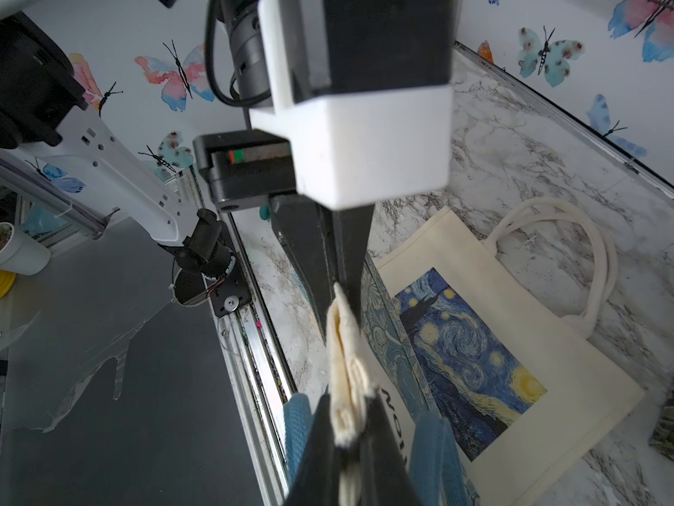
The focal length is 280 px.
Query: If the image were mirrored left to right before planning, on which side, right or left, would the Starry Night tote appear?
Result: left
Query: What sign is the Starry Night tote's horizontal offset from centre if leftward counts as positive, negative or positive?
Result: negative
